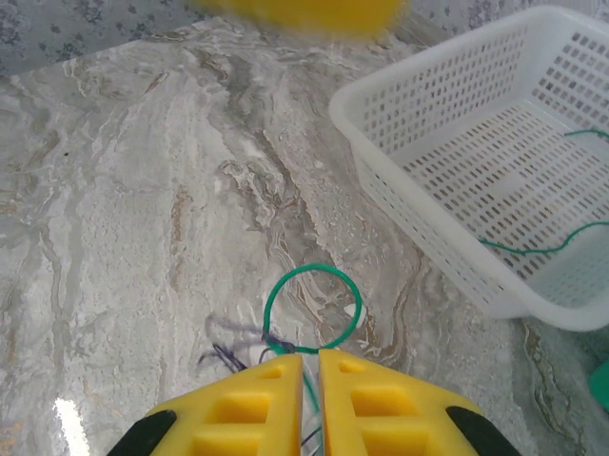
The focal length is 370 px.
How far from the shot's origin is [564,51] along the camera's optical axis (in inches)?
17.18

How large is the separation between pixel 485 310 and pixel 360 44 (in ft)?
1.43

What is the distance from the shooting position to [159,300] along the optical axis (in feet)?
1.08

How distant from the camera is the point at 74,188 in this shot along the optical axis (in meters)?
0.40

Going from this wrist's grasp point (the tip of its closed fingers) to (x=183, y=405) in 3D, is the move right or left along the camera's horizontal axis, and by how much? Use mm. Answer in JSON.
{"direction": "left", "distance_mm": 23}

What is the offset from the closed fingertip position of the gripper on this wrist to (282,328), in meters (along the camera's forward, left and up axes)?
(0.226, 0.021, -0.050)

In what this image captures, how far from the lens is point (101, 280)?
33.9 cm

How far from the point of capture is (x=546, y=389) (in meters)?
0.30

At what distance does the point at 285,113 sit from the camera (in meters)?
0.47

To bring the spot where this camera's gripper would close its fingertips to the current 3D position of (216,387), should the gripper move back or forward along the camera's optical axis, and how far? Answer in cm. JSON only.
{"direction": "back", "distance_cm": 2.0}

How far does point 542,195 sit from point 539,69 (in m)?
0.18

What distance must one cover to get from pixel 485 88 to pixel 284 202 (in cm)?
28.2

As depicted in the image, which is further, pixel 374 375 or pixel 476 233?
pixel 476 233

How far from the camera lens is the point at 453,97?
1.375 ft

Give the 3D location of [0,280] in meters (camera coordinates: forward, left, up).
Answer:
(0.336, 0.279, -0.048)

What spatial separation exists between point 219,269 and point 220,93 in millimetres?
262

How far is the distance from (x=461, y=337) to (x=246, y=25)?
0.55 meters

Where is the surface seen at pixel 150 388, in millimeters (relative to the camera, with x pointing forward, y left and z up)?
(290, 122, -126)

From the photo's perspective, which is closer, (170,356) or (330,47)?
(170,356)

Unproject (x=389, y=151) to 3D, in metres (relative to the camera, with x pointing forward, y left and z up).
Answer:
(0.408, -0.092, 0.085)

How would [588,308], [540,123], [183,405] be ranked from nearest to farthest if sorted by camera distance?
[183,405] → [588,308] → [540,123]

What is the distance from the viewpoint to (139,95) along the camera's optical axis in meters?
0.48

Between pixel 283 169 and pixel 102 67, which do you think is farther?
pixel 102 67

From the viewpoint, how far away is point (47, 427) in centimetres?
27.3

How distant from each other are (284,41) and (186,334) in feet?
1.50

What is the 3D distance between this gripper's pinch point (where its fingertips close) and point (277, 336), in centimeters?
23.0

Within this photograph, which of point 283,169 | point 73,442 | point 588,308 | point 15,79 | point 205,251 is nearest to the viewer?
point 588,308
